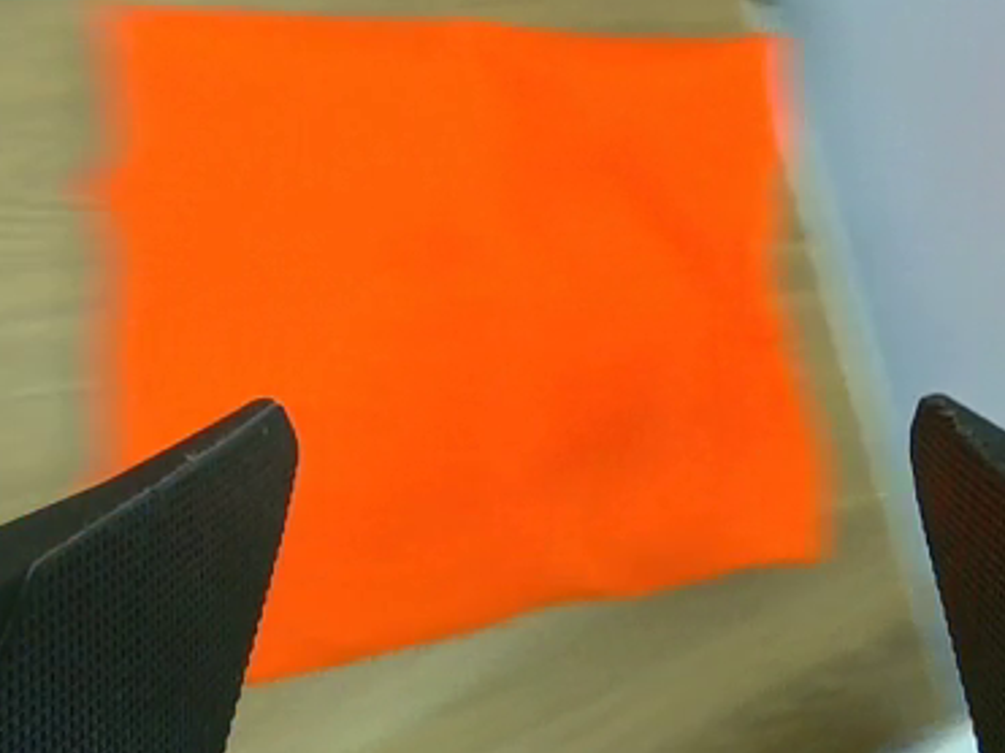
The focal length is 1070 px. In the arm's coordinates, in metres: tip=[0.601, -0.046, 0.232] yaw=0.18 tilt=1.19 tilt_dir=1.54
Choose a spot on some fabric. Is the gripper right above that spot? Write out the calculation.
Fabric: at (478, 242)
Where the gripper would land: (304, 508)
Offset right in the picture ≈ 0.050 m
Offset up in the picture ≈ 0.091 m
Picture right, in the arm's axes = (cos(yaw), sin(yaw)) = (cos(0.18), sin(0.18)) = (0.984, 0.179)
Picture up, in the arm's axes = (-sin(yaw), cos(yaw)) = (-0.179, 0.984)
Move = offset right · picture right + offset up · picture up = 0.050 · (0.984, 0.179) + 0.091 · (-0.179, 0.984) = (0.033, 0.098) m
New position = tip + move = (0.601, -0.046) + (0.033, 0.098) = (0.634, 0.052) m
Length of the move = √(0.033² + 0.098²) = 0.103 m
Lined up (within 0.02 m)? 0.103 ≥ 0.02, so no
